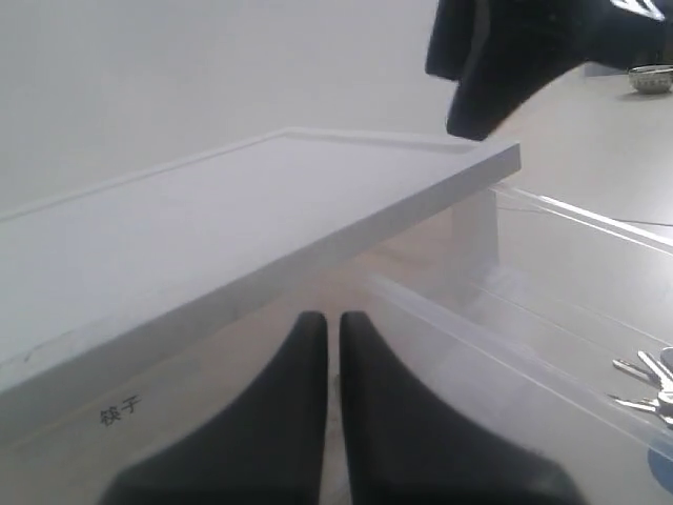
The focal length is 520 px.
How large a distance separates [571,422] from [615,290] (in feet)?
0.705

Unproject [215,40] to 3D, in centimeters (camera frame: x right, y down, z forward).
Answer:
(-13.0, -20.6, 56.9)

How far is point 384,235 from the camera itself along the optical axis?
23.7cm

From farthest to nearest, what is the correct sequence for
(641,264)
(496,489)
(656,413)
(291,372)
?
(641,264)
(656,413)
(291,372)
(496,489)

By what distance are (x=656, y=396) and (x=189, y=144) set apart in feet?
1.633

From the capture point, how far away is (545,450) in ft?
1.262

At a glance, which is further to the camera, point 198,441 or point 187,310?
point 187,310

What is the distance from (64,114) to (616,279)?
59.2 centimetres

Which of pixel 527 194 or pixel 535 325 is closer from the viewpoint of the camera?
pixel 535 325

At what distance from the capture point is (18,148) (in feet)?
1.465

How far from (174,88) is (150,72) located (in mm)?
29

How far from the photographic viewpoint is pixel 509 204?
0.833m

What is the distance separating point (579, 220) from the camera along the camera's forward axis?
29.11 inches

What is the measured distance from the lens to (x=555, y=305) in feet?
1.823

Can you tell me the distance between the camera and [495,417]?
0.422 m

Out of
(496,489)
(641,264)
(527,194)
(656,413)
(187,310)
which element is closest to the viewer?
(496,489)

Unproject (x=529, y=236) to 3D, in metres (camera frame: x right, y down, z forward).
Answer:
(0.270, 0.010, 0.721)

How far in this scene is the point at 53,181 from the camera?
0.473m

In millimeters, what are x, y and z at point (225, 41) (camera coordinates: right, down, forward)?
(-121, -208, 579)

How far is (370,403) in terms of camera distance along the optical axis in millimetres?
75

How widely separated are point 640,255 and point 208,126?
53.0 centimetres

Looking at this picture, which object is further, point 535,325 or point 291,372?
point 535,325

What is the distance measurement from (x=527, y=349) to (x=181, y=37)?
0.464 meters
